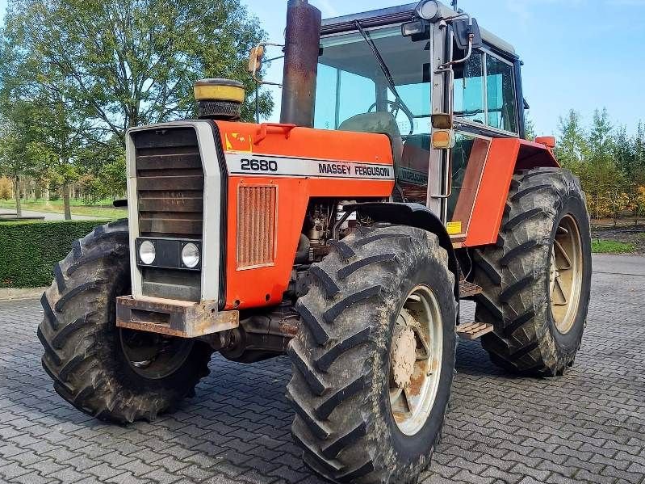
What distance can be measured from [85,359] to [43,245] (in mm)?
7008

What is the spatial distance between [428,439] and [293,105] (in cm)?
222

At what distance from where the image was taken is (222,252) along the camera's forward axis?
3.35m

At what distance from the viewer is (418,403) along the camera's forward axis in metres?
3.62

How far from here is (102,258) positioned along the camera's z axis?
12.7 ft

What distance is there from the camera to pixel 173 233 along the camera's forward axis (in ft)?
11.8

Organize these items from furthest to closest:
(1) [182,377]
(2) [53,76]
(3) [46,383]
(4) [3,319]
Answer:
(2) [53,76]
(4) [3,319]
(3) [46,383]
(1) [182,377]

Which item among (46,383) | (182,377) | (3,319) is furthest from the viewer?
(3,319)

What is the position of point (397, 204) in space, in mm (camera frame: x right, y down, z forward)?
(437, -221, 3749)

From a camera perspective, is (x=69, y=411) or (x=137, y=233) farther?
(x=69, y=411)

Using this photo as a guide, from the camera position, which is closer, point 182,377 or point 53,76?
point 182,377

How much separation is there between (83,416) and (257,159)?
2.32m

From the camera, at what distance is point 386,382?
10.1 feet

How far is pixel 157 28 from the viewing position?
18659 millimetres

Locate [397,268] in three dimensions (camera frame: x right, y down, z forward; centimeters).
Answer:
(37, 13, 320)

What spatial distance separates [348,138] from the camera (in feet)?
13.4

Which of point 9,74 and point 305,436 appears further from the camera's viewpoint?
point 9,74

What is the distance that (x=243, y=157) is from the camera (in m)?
3.41

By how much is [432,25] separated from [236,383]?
3101 mm

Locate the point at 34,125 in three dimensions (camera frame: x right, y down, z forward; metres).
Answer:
(-8.25, -3.33, 18.80)

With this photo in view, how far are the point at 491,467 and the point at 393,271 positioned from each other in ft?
4.25

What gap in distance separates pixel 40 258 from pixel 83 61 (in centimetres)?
1048

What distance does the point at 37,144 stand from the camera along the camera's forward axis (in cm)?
1830
